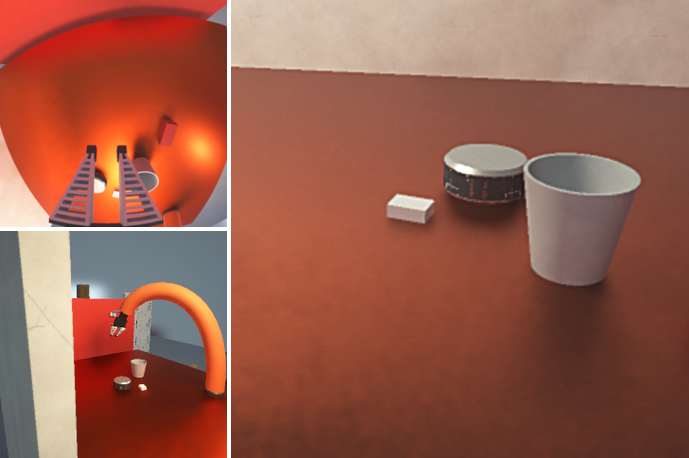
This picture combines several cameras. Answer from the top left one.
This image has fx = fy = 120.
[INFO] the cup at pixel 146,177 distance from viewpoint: 0.32 meters
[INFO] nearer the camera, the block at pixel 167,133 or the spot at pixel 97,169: the block at pixel 167,133
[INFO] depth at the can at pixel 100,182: 0.34 meters
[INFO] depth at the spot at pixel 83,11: 0.27 meters
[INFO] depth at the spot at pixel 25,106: 0.35 meters
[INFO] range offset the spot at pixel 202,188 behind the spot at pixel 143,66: 0.07 meters
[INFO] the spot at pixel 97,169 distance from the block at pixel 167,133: 0.25 meters
